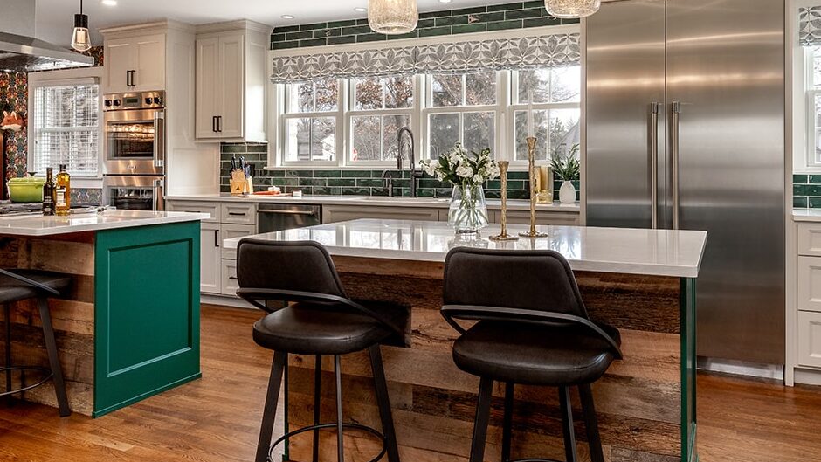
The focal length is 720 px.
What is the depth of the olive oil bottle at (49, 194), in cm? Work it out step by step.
Endpoints: (49, 166), (48, 215)
Real span ~ 25.1 cm
Span in pixels = sqrt((49 - 48)**2 + (215 - 166)**2) = 49 px
Distance = focal length * real span / span in pixels = 720 * 25.1 / 49 = 368.8 cm
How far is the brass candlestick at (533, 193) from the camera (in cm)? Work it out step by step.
Endpoints: (527, 137), (537, 238)
Real span ~ 36.6 cm
Span in pixels = sqrt((537 - 527)**2 + (238 - 137)**2) = 101 px
Distance = focal length * real span / span in pixels = 720 * 36.6 / 101 = 260.9 cm
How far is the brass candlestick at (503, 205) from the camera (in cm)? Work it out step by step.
Endpoints: (503, 160), (503, 241)
Real span ~ 28.9 cm
Span in pixels = 241 - 160 = 81 px
Distance = focal length * real span / span in pixels = 720 * 28.9 / 81 = 256.9 cm
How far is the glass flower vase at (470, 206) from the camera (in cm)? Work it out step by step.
Endpoints: (467, 185), (467, 233)
Real span ~ 18.5 cm
Span in pixels = 233 - 185 = 48 px
Distance = focal length * real span / span in pixels = 720 * 18.5 / 48 = 277.5 cm
